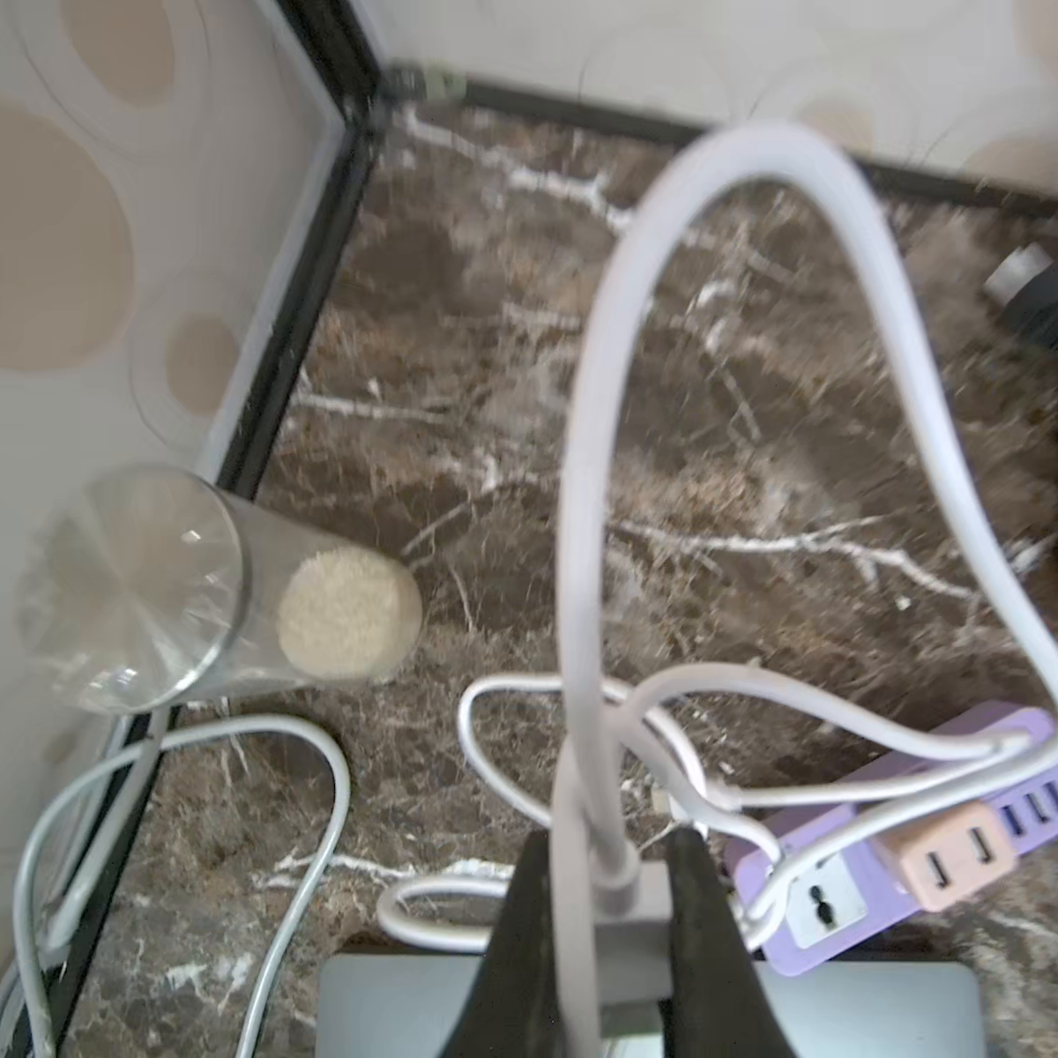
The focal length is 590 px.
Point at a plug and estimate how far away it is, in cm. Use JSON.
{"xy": [949, 853], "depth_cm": 22.9}
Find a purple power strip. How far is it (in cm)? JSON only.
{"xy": [1043, 806], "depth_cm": 25.9}
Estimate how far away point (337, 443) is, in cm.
34.3
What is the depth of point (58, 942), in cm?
30.1
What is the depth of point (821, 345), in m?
0.337
